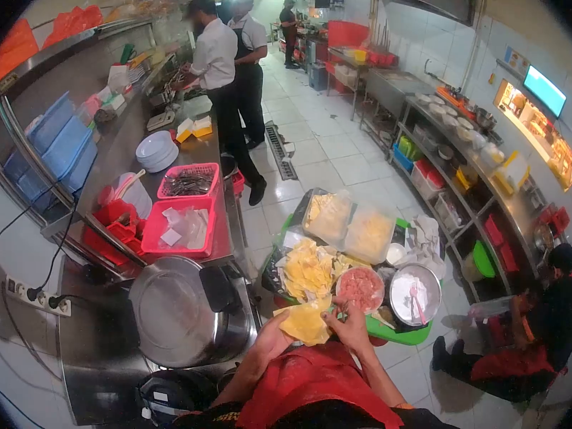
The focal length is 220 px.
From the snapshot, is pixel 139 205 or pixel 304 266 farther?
pixel 139 205

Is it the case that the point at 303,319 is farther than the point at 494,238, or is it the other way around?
the point at 494,238

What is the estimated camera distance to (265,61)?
199.45 inches

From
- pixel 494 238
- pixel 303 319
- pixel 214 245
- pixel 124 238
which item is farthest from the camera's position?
pixel 494 238

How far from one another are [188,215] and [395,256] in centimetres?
86.3

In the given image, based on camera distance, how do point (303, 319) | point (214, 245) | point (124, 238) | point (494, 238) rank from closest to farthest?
1. point (303, 319)
2. point (124, 238)
3. point (214, 245)
4. point (494, 238)

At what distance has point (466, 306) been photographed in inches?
53.27

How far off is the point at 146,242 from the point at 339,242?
73.9 cm

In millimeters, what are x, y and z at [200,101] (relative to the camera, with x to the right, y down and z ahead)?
(-751, -1002, 1654)

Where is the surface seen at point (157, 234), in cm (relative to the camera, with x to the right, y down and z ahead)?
(-53.7, 7.7, 80.6)

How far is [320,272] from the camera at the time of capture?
0.71 meters

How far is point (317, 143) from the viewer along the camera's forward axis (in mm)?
2556

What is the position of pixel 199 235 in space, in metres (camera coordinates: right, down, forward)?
(-0.352, 0.083, 0.848)

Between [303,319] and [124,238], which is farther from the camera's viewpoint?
[124,238]

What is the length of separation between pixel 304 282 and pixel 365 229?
0.31 m

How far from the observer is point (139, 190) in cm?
83.7

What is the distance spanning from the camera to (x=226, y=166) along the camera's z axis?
165.2cm

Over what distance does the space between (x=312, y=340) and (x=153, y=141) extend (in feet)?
4.16

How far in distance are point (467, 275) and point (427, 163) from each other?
104.9cm

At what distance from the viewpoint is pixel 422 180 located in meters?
1.71

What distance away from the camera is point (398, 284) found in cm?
72.3

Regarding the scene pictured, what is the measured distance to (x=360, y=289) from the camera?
0.69m

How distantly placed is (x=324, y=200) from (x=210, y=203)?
17.71 inches
